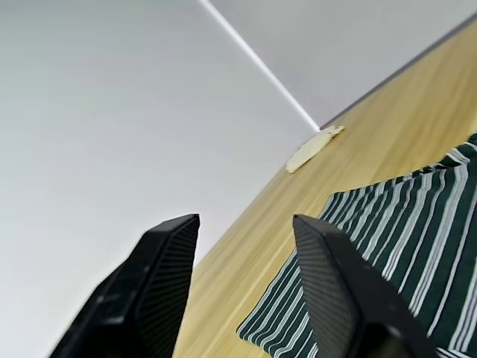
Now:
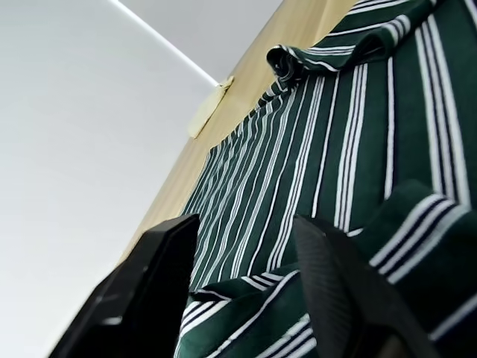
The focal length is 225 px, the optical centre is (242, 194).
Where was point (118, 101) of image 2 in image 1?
[241, 135]
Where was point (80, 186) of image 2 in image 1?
[198, 197]
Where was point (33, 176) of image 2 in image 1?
[171, 182]
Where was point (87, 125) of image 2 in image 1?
[215, 151]
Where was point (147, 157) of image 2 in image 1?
[250, 184]
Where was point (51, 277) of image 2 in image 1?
hidden
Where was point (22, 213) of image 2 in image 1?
[157, 208]
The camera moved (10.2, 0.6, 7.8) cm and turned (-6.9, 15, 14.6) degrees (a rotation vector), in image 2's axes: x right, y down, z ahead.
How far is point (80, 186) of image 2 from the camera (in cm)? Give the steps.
Match in image 1: (198, 197)
Lens distortion: small
Without the rotation = (198, 197) rotated by (6.9, -15, -14.6) degrees = (131, 189)
Parallax in x = 131 - 80 = 51 px
Pixels from centre = 131 - 242 = -111 px
Depth = (focal length * move right - pixels from centre * move ahead) / parallax = (225 * 10.2 - (-111) * 7.8) / 51 = (2295 - (-865.8)) / 51 = 3160.8 / 51 = 62.0 cm
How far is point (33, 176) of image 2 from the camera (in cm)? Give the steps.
Match in image 1: (171, 182)
Lens distortion: small
Without the rotation = (171, 182) rotated by (6.9, -15, -14.6) degrees = (93, 181)
Parallax in x = 93 - 33 = 60 px
Pixels from centre = 93 - 242 = -149 px
Depth = (focal length * move right - pixels from centre * move ahead) / parallax = (225 * 10.2 - (-149) * 7.8) / 60 = (2295 - (-1162.2)) / 60 = 3457.2 / 60 = 57.6 cm
